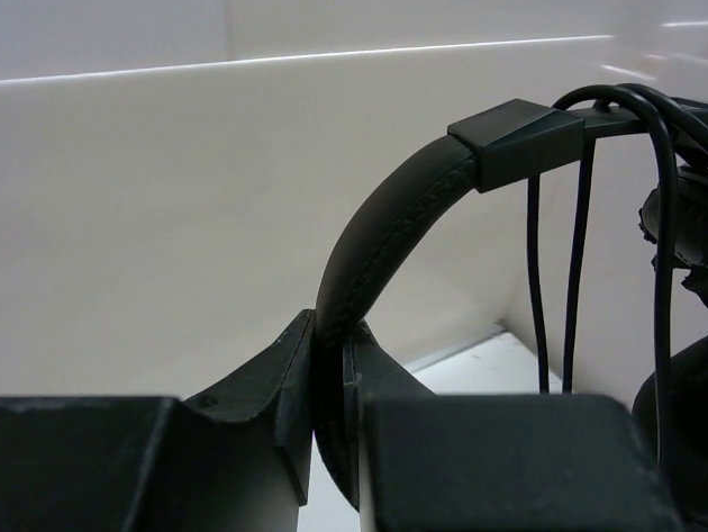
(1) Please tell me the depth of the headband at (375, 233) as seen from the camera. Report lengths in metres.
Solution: 0.104 metres.
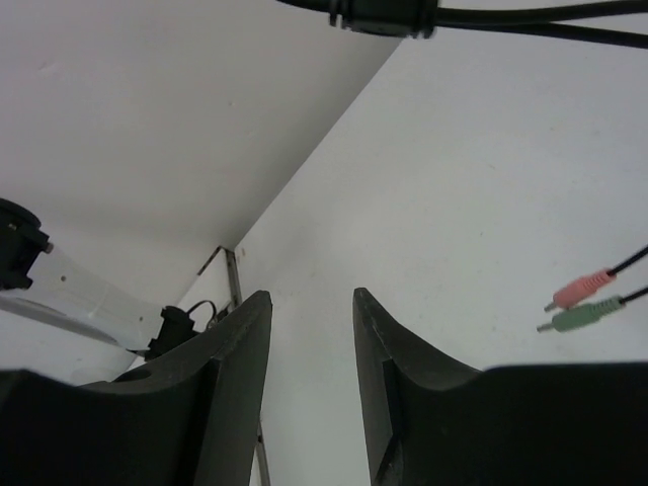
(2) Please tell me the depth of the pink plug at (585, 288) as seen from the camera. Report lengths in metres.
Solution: 0.290 metres.
